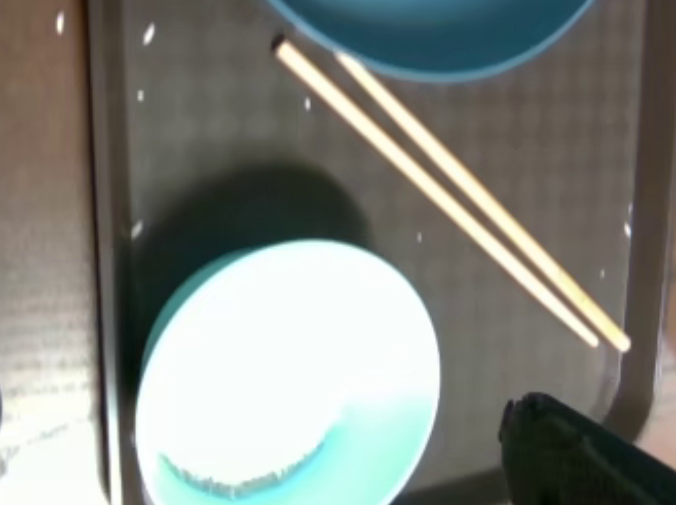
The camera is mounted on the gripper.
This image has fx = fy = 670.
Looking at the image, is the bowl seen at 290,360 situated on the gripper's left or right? Right!
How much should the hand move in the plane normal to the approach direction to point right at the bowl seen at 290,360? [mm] In the gripper frame, pointing the fingers straight at the bowl seen at 290,360 calls for a shift of 22 mm right and 117 mm down.
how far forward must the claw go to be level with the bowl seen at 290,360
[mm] Estimated 155 mm.
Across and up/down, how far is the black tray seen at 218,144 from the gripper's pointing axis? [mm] It's 8 mm left and 28 mm down in the gripper's frame.
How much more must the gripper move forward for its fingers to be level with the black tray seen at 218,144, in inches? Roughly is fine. Roughly 7 in ahead of the tips.
